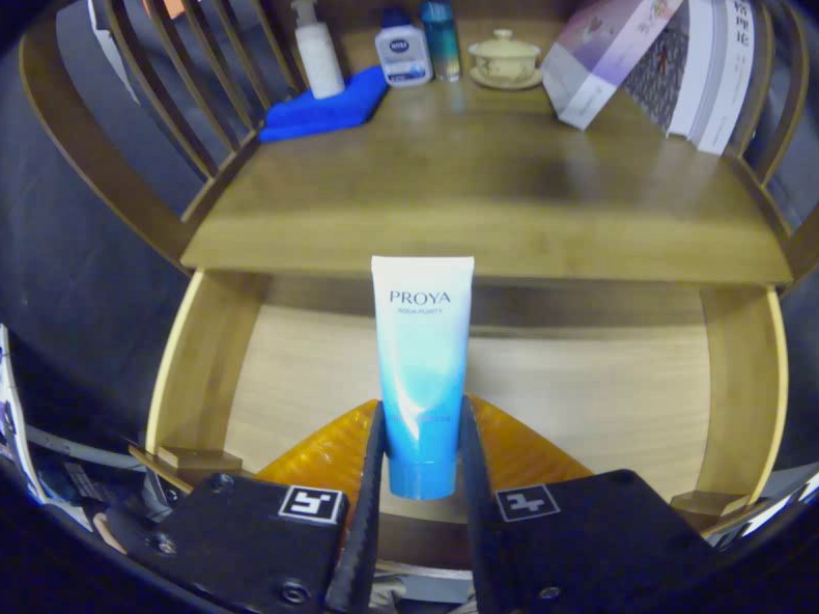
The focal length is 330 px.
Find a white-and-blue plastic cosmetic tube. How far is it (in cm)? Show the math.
Position in the image: (422, 364)
Edge pixels: (380, 378), (464, 379)
Apparent size = √((464 − 380)² + (379 − 378)²) = 84 px
Physical size ≈ 3.3 cm
Depth = focal length × physical size / apparent size = 330 × 3.3 / 84 = 13.0 cm
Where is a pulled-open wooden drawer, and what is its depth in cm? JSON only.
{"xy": [584, 390], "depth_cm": 24.7}
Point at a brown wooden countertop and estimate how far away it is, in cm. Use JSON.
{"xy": [480, 193], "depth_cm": 23.1}
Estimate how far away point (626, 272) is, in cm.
17.7
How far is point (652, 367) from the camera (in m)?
0.243
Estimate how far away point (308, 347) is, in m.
0.309
